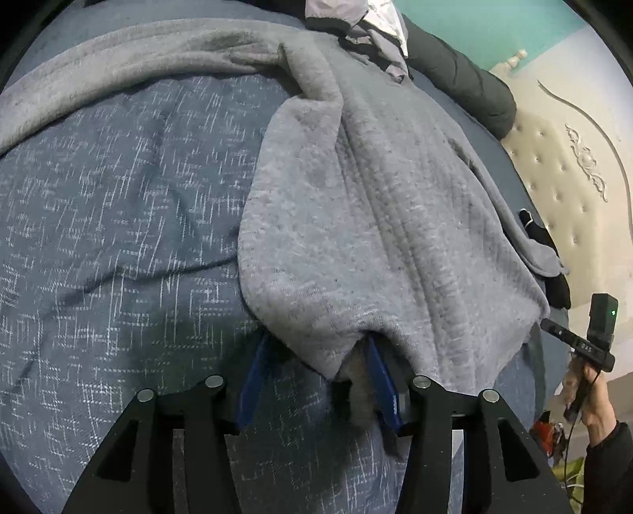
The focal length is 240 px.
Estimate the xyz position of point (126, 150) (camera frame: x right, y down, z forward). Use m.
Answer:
(-0.111, -0.069, 0.097)

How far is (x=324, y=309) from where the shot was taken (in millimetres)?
99

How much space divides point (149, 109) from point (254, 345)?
164 mm

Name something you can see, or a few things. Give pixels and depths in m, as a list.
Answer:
- blue patterned blanket (118, 222): 0.088 m
- grey sweater (371, 222): 0.157 m

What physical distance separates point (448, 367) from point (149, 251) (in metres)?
0.18

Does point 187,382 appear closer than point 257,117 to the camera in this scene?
Yes

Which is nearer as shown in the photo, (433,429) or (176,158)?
(433,429)

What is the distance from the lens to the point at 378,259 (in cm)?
14.6

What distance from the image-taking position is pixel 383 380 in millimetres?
79

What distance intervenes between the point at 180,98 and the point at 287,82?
0.11 meters

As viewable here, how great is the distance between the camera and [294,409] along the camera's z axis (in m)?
0.10

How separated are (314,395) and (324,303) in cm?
4.8

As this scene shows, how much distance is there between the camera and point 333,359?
10.5cm

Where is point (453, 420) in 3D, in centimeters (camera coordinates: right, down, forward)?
(4.6, 5.0, 6.0)

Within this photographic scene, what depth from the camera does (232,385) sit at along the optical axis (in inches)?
2.80

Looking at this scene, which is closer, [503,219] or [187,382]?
[187,382]

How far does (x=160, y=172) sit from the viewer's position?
4.26 inches

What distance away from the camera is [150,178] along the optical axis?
4.08 inches
